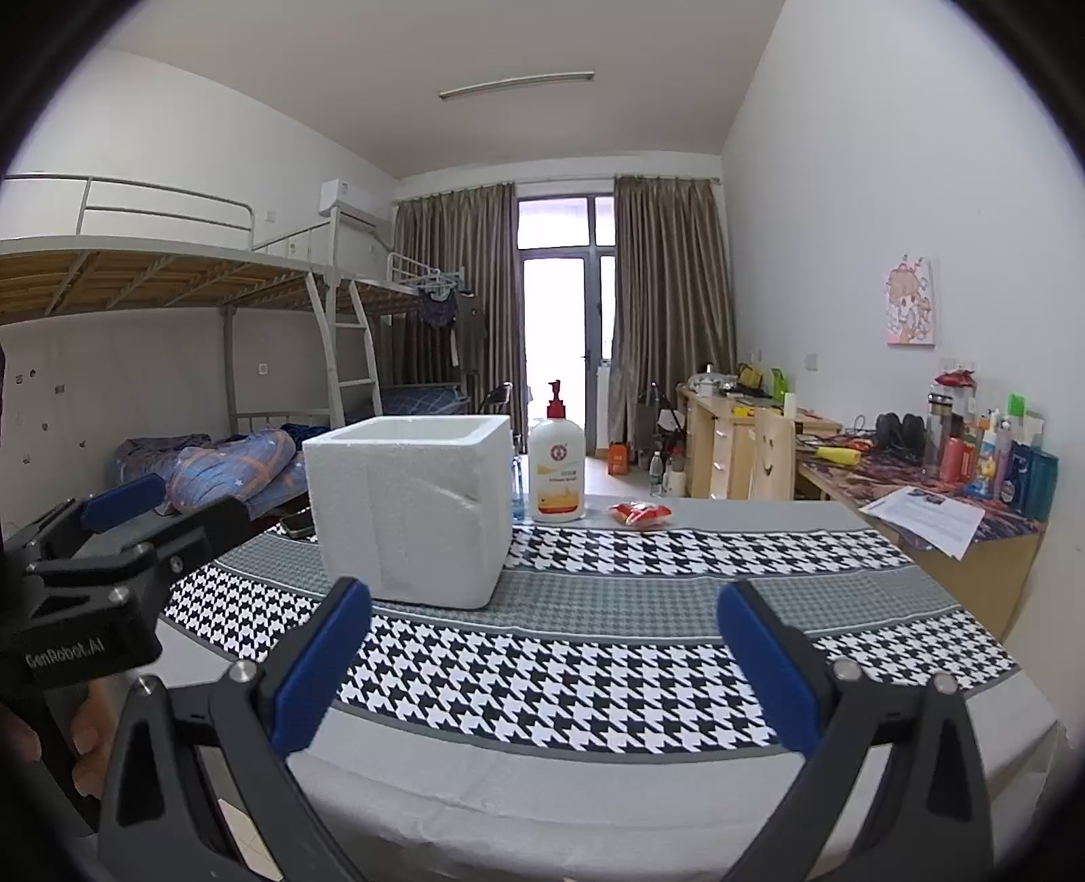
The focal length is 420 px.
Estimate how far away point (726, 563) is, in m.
0.45
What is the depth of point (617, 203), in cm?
336.0
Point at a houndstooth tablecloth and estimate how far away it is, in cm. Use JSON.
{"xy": [577, 651], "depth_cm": 31.9}
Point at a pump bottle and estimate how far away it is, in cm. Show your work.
Position in the image: (557, 467)
Endpoints: (555, 380), (557, 521)
Apparent span = sqrt((557 - 555)^2 + (521 - 380)^2) = 141 px
Real span ≈ 19.5 cm
Distance from the camera = focal length * real span / apparent span = 420 * 19.5 / 141 = 58.1 cm
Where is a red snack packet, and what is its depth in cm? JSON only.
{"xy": [639, 513], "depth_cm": 55.9}
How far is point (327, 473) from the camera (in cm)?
35.1
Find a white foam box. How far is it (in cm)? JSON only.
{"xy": [413, 506], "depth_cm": 35.1}
